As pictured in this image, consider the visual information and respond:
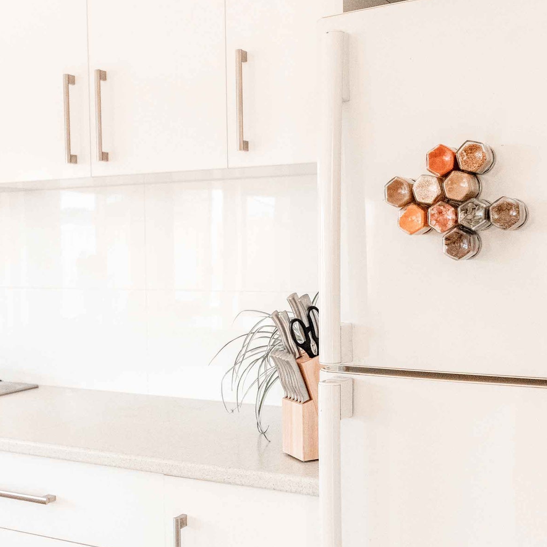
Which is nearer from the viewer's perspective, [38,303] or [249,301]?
[249,301]

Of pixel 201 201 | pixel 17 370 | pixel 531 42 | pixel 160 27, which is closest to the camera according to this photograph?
pixel 531 42

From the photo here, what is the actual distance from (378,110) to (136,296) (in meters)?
1.25

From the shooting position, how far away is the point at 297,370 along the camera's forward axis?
1423mm

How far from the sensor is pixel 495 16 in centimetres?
99

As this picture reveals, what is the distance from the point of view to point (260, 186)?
6.33ft

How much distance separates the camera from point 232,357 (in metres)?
1.99

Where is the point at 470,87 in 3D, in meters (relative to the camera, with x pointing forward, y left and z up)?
(1.01, -0.29, 0.27)

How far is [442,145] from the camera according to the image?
3.33ft

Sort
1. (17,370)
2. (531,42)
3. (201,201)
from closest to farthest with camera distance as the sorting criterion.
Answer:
(531,42) → (201,201) → (17,370)

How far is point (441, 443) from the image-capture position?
105 centimetres

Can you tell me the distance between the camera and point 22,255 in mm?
2346

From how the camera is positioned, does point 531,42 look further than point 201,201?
No

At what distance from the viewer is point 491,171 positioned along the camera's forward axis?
39.2 inches

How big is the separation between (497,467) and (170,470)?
0.70 meters

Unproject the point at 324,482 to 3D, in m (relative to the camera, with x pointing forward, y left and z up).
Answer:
(1.11, -0.08, -0.33)

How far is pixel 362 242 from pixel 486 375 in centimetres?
27

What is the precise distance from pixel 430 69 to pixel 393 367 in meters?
0.46

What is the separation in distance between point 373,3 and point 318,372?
75 centimetres

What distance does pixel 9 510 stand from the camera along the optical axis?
1647 mm

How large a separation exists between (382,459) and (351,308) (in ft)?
0.79

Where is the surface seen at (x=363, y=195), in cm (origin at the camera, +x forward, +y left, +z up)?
(109, -14, 12)

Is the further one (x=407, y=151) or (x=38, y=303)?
(x=38, y=303)
